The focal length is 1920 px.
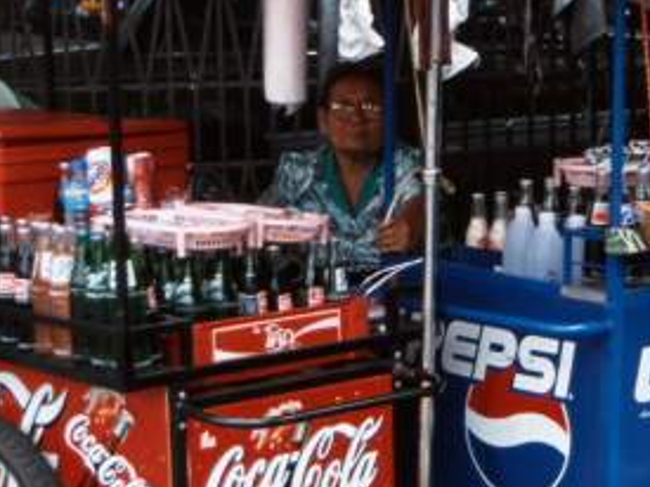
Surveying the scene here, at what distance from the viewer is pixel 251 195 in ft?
26.0

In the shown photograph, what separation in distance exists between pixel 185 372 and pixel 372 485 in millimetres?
690

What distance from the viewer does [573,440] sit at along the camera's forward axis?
4786 mm

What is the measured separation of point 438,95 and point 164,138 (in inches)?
37.2

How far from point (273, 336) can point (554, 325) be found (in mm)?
722

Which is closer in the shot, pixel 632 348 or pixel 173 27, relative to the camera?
pixel 632 348

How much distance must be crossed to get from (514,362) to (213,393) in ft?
2.86

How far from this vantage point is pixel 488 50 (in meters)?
8.39

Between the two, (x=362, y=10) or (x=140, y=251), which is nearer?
(x=140, y=251)

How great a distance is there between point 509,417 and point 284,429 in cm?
68

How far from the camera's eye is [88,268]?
4.48 metres

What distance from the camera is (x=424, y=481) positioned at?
15.4ft

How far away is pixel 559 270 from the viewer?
4.97 meters

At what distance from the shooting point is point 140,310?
4431 millimetres

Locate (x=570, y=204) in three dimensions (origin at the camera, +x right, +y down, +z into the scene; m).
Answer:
(0.64, -0.10, 5.00)

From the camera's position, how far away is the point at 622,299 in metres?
4.68

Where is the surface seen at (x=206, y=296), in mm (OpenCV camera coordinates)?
(-281, 127, 4602)

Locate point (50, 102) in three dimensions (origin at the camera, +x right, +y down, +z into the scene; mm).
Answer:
(-869, -447, 6147)

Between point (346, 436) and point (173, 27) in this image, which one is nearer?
point (346, 436)

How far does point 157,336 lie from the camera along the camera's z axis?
444 cm

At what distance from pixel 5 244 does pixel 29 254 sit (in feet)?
0.34
